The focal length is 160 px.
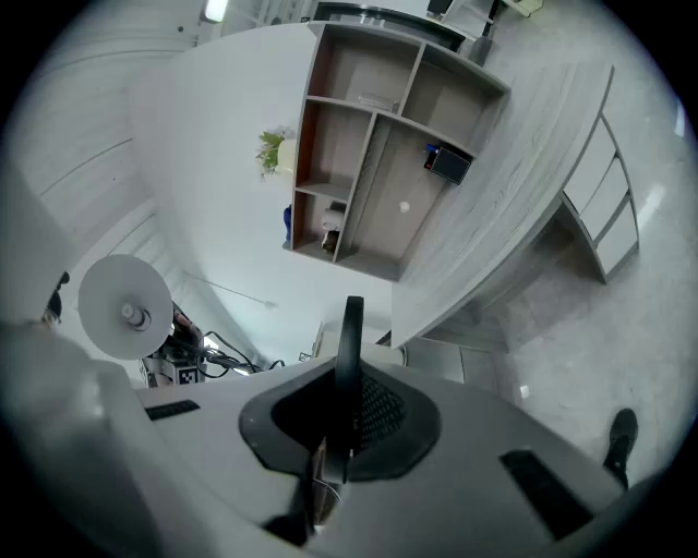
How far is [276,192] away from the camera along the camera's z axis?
73.5 centimetres

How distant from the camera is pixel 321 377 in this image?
7.7cm

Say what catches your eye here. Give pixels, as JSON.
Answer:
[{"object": "shade", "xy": [124, 307]}]

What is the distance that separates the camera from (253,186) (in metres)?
0.717

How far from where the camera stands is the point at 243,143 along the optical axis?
570mm

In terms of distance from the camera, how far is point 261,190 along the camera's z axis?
72.9cm
